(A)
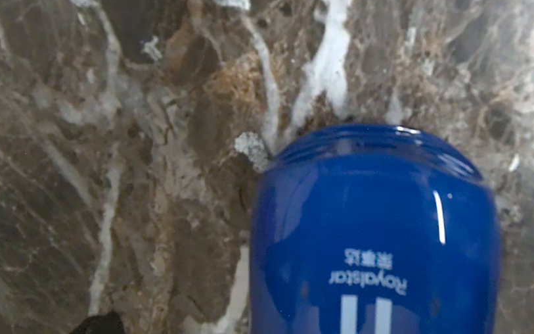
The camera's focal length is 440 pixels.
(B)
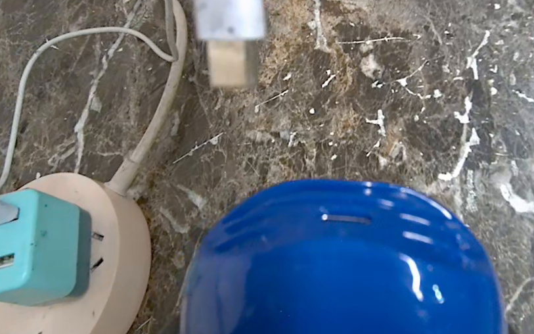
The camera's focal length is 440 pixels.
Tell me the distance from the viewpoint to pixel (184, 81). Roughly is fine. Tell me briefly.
The camera sees pixel (184, 81) at a depth of 309 mm.
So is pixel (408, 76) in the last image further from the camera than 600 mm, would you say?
Nope.
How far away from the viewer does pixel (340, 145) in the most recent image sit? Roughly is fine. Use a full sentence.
Seen from the camera, pixel (340, 145) in the most recent image lies at a depth of 254 mm.
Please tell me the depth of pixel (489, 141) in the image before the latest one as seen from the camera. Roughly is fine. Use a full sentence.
From the lens, pixel (489, 141) in the image before the latest one is about 103 mm away.
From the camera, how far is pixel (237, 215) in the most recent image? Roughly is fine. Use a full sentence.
The range from the camera to pixel (237, 215) in the most recent image is 81 mm.
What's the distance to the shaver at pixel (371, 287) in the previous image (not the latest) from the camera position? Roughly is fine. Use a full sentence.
The shaver at pixel (371, 287) in the previous image (not the latest) lies at roughly 90 mm from the camera.
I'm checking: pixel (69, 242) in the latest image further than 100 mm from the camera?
Yep.
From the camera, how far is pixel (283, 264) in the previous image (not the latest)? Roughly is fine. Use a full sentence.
Seen from the camera, pixel (283, 264) in the previous image (not the latest) lies at a depth of 96 mm.
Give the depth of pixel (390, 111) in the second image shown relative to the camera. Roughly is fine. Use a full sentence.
The distance from the camera to pixel (390, 111) in the second image shown is 248 mm.
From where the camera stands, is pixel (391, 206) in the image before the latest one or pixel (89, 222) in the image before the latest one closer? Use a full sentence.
Between pixel (391, 206) in the image before the latest one and pixel (89, 222) in the image before the latest one, the one more in the foreground is pixel (391, 206) in the image before the latest one.
